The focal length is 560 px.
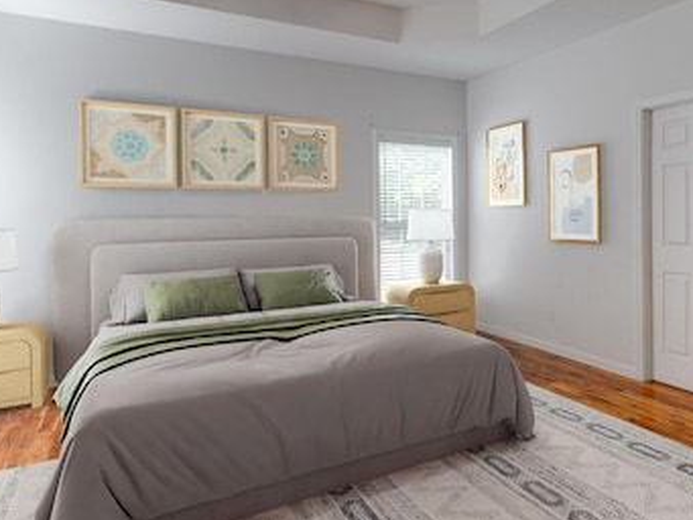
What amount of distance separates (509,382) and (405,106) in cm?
327

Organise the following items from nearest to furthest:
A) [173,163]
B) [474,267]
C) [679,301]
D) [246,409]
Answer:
[246,409], [679,301], [173,163], [474,267]

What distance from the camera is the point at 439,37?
169 inches

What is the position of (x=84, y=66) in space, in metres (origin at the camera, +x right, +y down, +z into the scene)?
(-1.88, -1.45, 4.32)

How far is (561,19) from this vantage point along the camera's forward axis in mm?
3729

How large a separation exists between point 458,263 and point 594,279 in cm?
170

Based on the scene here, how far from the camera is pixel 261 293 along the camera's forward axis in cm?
414

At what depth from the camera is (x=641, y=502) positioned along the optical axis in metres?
2.33

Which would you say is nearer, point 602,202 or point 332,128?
point 602,202

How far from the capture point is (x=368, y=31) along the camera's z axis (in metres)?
4.35

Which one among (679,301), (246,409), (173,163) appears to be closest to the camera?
(246,409)

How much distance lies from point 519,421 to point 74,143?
3640mm

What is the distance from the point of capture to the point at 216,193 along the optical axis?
4.76 metres

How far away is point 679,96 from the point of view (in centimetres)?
343

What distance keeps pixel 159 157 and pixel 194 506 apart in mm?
2902

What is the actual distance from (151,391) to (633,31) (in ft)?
12.6

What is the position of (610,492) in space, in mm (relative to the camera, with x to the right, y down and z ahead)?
(1185, 1028, 2423)

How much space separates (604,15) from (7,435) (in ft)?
15.1

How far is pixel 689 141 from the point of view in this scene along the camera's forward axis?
11.5 feet

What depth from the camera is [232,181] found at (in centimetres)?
475

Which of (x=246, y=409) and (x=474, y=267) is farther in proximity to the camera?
(x=474, y=267)

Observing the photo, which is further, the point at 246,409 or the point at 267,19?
the point at 267,19

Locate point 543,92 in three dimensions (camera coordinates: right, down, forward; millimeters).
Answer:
(1754, -1489, 4643)
